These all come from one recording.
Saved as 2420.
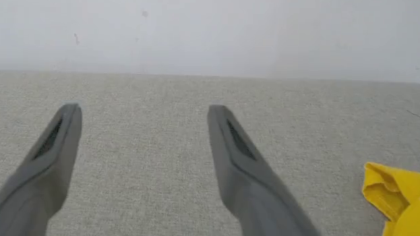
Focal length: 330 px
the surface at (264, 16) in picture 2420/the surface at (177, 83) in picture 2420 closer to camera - The surface at (177, 83) in picture 2420
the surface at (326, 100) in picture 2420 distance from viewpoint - 414 mm
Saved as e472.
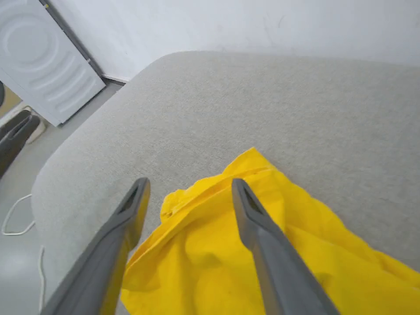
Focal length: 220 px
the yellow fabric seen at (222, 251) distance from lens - 174 mm
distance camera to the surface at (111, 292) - 61 mm
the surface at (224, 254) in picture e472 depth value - 172 mm
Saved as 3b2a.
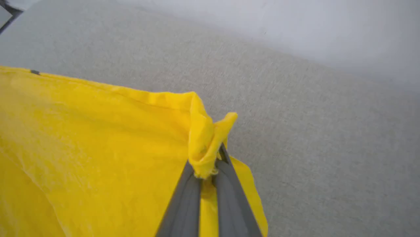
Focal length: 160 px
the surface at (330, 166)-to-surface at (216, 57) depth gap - 79 mm
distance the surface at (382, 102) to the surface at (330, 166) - 138 mm
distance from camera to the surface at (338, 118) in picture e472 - 238 mm
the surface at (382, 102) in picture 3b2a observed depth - 226 mm
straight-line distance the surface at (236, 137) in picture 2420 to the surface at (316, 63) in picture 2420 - 525 mm
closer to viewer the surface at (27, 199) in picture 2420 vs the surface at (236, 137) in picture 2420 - The surface at (27, 199) in picture 2420
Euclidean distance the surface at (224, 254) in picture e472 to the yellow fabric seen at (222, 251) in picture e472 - 3 mm
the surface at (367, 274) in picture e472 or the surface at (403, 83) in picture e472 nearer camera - The surface at (367, 274) in picture e472
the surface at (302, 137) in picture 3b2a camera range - 206 mm
